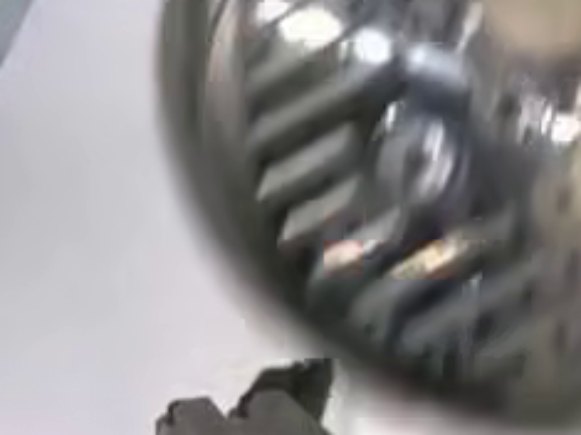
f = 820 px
Depth estimate for the spot at column 6, row 369, please.
1) 88.3 cm 2) 52.1 cm
Answer: 2)
How much distance lies between the spot at column 6, row 369 and the spot at column 327, row 137, point to point?
1) 43.9 cm 2) 15.3 cm 3) 25.9 cm 4) 9.1 cm
Answer: 3)
Work out how far the spot at column 436, row 347 is from the camera's viewpoint.
1) 382.1 cm 2) 36.3 cm 3) 174.4 cm 4) 79.6 cm
Answer: 2)
Does the gap between the lens and the spot at column 515, row 409 exceed 19 cm?
1) No 2) Yes
Answer: 2)
the depth at the spot at column 80, row 176?
1) 34.1 cm 2) 53.8 cm 3) 21.6 cm 4) 13.7 cm
Answer: 2)
Give me the depth of the spot at column 327, row 137.
1) 58.7 cm 2) 38.2 cm 3) 24.9 cm
Answer: 2)
If I'm looking through this camera, how far away is the spot at column 156, row 216?
1) 53.1 cm 2) 25.4 cm
Answer: 1)
Let me know whether the spot at column 186, row 250 is farther from the camera than 100 cm.
1) Yes 2) No
Answer: 2)
